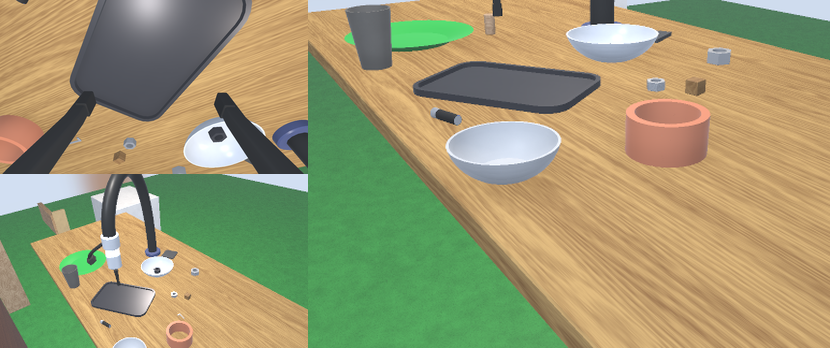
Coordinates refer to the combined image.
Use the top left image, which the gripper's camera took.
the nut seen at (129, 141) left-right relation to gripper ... left
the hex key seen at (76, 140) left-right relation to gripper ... left
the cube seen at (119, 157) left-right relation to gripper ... left
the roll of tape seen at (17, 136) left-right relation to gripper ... left
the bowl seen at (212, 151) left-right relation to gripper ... right
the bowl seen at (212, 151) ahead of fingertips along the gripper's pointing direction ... 5 inches
